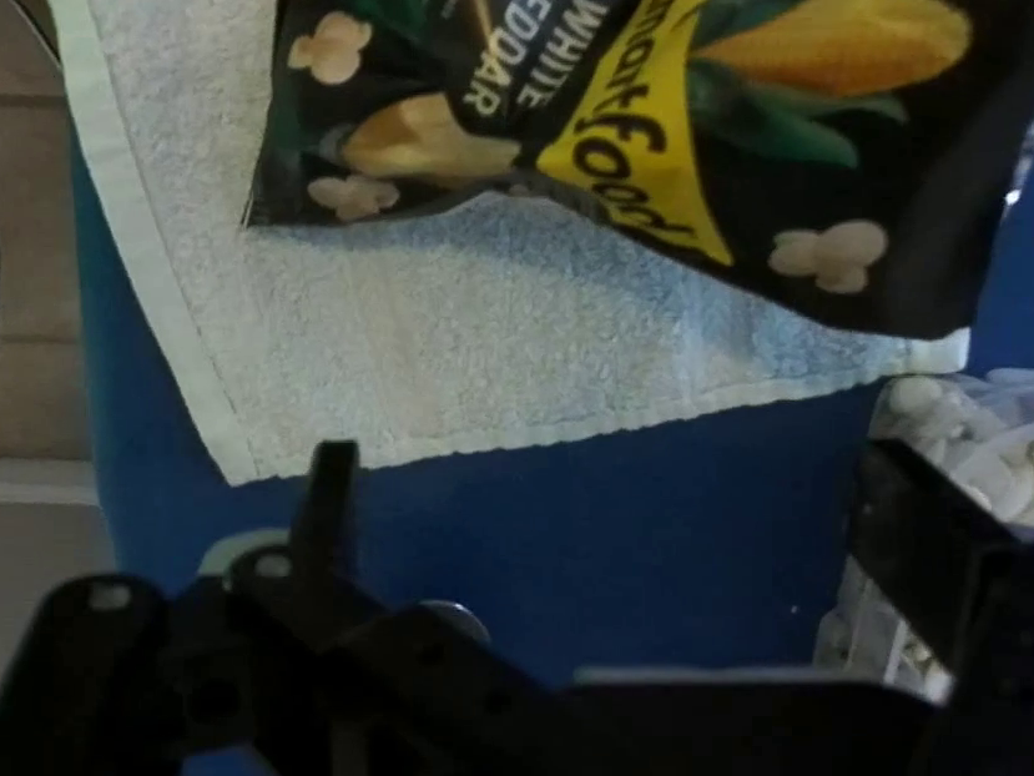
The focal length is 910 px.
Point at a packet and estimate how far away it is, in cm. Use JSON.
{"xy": [751, 74], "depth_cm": 15.7}
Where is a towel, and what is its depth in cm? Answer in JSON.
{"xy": [474, 329], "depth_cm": 25.7}
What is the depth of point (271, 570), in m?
0.113
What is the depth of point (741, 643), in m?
0.299
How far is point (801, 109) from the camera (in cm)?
15.6
